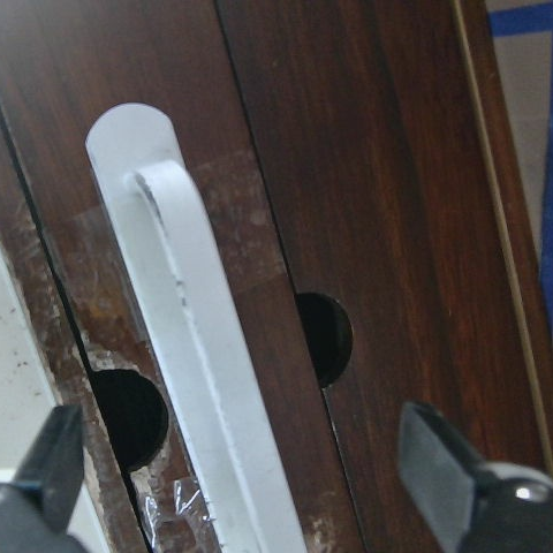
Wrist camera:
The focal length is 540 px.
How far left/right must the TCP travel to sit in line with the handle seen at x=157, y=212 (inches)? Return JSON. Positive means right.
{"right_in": -0.9}
